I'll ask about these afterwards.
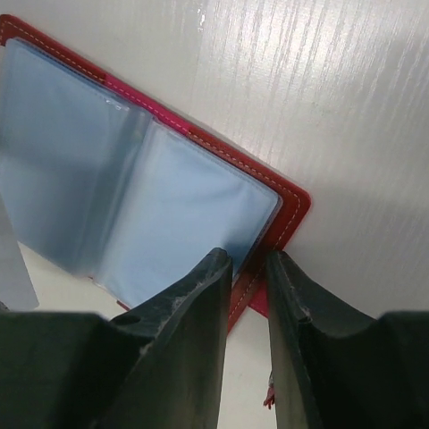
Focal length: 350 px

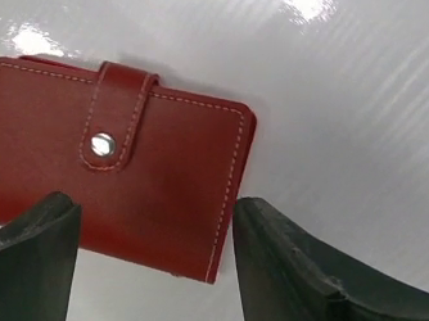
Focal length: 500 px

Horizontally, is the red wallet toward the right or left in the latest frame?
Left

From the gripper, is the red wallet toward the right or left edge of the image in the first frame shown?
Right

